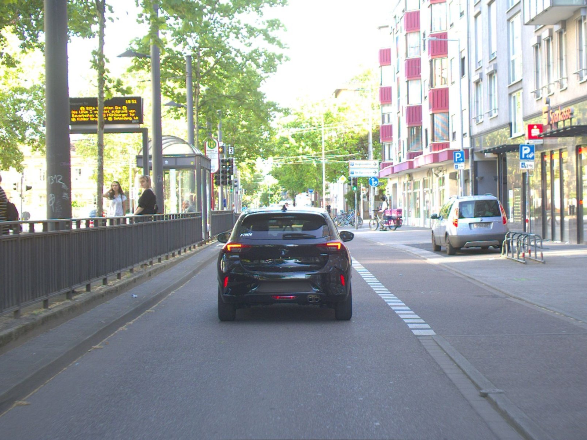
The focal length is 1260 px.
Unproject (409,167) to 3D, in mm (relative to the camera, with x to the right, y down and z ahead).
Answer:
(7029, -3152, 75821)

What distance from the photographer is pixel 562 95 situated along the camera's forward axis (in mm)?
40921

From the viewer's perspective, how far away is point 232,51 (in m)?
42.0

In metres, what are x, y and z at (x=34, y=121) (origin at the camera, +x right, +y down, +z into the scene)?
(-14.35, -5.40, 69.87)

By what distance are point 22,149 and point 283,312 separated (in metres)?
59.1

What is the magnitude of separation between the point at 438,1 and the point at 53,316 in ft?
196

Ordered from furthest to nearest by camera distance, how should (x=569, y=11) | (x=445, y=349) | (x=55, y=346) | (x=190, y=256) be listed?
(x=569, y=11)
(x=190, y=256)
(x=445, y=349)
(x=55, y=346)

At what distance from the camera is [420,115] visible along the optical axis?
244 feet

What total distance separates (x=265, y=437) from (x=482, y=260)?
25294 millimetres

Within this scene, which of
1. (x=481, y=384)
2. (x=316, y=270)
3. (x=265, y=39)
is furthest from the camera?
(x=265, y=39)

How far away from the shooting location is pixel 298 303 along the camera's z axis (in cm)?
1488

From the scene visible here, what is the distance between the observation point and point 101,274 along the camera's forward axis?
16.7m

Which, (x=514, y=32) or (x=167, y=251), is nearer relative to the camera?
(x=167, y=251)

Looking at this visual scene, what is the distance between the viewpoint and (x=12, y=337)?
37.7ft

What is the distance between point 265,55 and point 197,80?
2.72 metres

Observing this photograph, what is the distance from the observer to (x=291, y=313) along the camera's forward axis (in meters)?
15.0

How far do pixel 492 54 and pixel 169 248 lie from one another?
3218 centimetres

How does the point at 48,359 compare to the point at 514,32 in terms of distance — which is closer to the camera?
the point at 48,359

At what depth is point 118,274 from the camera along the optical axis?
18126 millimetres

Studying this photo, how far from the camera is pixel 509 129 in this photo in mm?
50037

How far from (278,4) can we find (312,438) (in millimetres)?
35993

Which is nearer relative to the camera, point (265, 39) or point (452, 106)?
point (265, 39)

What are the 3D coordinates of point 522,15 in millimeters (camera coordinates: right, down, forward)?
(8547, -7566, 46784)
